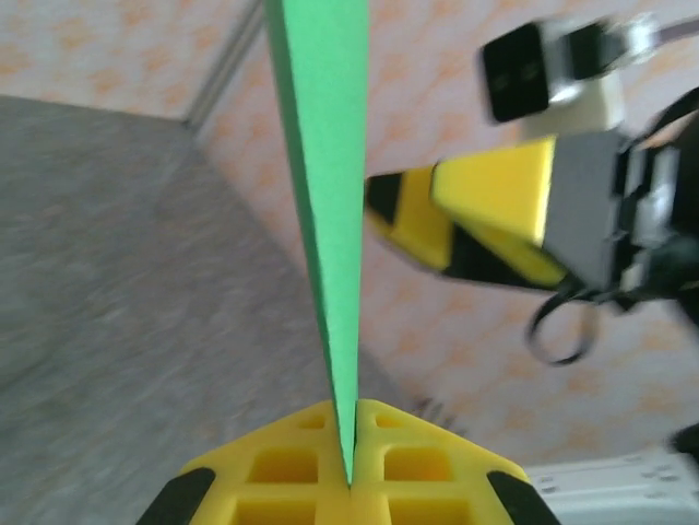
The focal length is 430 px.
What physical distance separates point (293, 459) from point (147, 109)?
880 millimetres

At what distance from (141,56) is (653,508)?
0.89m

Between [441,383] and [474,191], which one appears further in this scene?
[441,383]

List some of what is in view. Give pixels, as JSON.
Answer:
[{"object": "sheet", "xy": [328, 164]}]

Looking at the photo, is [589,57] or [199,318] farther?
[199,318]

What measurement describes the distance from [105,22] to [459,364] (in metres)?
0.77

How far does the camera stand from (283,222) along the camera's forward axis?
858mm

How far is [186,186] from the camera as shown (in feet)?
2.35

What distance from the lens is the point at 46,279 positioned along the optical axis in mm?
445

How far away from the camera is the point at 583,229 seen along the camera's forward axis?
15.2cm

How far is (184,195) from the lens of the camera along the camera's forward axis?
2.281 ft

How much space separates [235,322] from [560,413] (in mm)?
527

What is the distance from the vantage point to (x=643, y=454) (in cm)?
41.1

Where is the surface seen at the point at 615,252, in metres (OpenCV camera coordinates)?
(0.107, -0.004, 0.168)

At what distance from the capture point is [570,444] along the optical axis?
680mm

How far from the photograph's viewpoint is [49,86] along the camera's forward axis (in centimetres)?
63.7

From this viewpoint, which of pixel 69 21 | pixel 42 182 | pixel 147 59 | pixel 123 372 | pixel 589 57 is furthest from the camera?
pixel 147 59

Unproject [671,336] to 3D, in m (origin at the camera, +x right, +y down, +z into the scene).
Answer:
(0.458, 0.102, 0.596)
